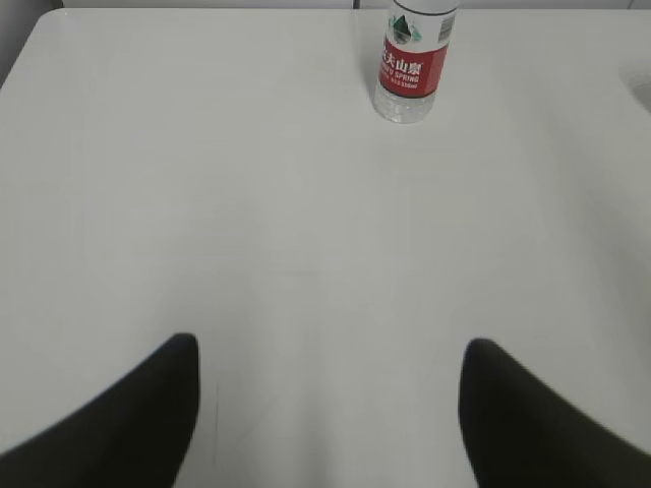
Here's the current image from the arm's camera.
the depth at the spot at pixel x=336, y=331? Give it in centimeters. Return JSON.
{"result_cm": 32.5}

How long would a straight line from the spot at pixel x=148, y=166 to the spot at pixel x=98, y=446 be? Give it in centimeters. Return JSON.
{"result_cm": 37.0}

How far are the spot at pixel x=600, y=462 and the spot at pixel x=336, y=331 from each other? Give it in centimeters. Return JSON.
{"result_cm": 25.9}

